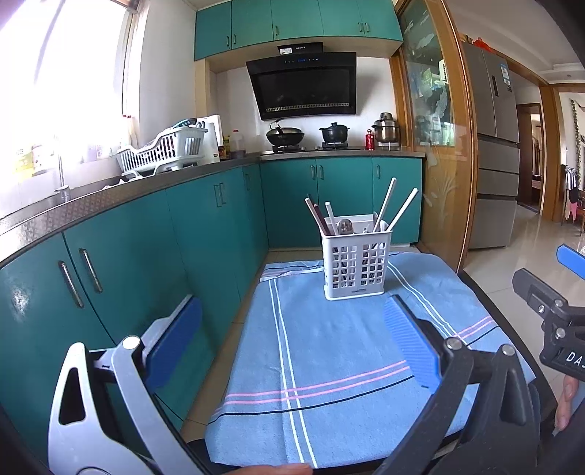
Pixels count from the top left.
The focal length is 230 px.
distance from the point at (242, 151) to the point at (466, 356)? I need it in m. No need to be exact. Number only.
1.92
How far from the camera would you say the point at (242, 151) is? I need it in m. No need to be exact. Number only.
1.77
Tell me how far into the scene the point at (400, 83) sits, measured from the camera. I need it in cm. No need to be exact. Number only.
161
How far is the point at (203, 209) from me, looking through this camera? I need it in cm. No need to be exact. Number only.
84
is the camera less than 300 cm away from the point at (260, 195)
yes
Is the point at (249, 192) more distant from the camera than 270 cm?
no
